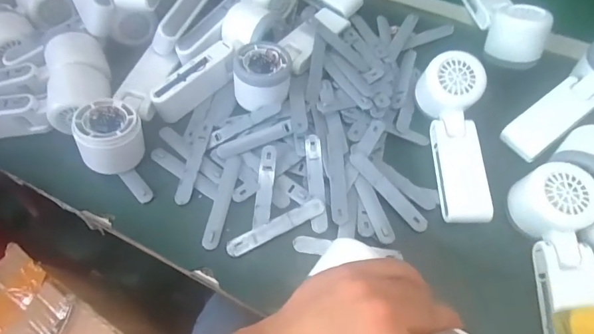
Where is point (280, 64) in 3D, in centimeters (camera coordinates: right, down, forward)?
(-1.7, -10.3, 40.7)

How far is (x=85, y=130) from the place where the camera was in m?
0.357

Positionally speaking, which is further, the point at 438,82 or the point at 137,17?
the point at 137,17

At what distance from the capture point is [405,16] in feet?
1.603

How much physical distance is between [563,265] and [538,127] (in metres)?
0.147

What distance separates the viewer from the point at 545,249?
327 mm

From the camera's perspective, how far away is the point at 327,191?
37.5 cm

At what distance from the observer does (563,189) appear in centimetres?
32.9

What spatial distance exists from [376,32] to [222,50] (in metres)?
0.186

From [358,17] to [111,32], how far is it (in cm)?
29.1

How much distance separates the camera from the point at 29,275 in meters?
0.552

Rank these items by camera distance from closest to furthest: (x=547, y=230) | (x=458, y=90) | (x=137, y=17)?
(x=547, y=230), (x=458, y=90), (x=137, y=17)

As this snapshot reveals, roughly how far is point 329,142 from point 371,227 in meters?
0.092

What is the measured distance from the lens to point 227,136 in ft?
1.338

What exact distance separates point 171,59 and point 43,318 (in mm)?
382

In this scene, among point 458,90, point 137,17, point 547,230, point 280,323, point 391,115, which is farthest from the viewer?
point 137,17

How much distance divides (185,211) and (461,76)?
0.291m

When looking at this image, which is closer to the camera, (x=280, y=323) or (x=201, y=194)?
(x=280, y=323)

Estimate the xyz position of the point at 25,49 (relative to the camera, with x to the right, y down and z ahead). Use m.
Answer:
(-0.294, -0.127, 0.438)

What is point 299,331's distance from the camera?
0.833 feet

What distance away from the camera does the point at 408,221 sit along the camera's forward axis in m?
0.369

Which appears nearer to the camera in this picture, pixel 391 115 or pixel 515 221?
pixel 515 221

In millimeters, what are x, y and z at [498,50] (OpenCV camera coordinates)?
(219, -126, 440)
